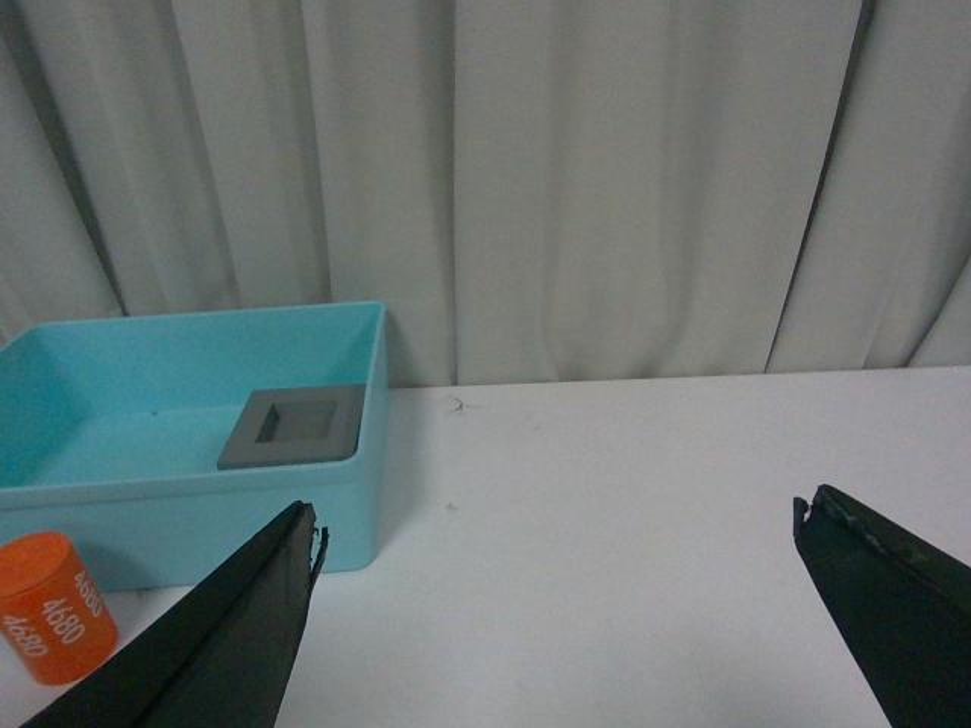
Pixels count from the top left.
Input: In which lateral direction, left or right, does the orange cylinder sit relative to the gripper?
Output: left
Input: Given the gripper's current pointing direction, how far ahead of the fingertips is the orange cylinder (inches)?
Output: 5
